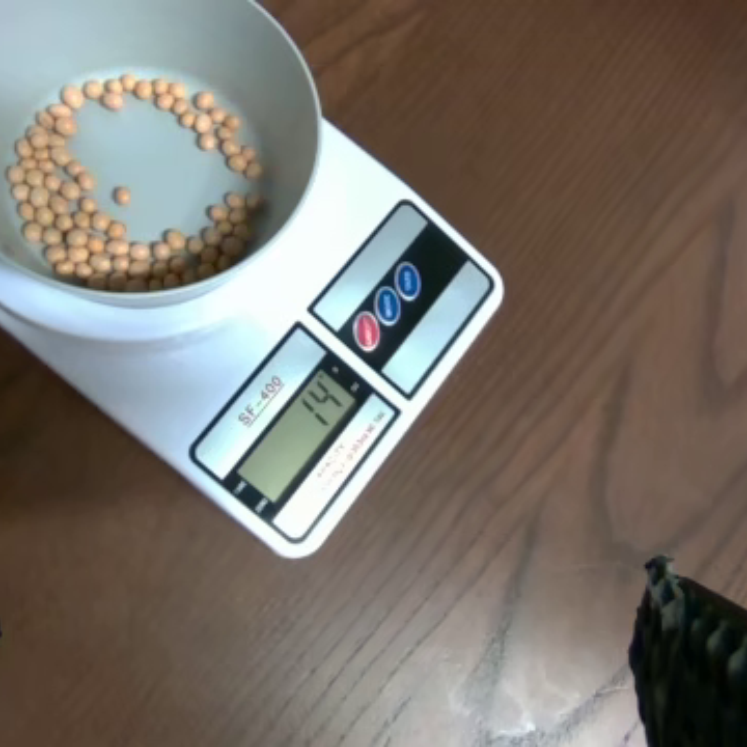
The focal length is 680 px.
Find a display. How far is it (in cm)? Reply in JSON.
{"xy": [316, 411], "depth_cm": 26.4}
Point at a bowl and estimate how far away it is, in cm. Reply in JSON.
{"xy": [25, 48], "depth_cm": 22.9}
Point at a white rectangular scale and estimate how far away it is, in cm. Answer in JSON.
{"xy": [274, 401], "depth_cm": 26.1}
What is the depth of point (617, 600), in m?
0.286
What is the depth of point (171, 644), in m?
0.253
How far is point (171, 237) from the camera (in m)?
0.240
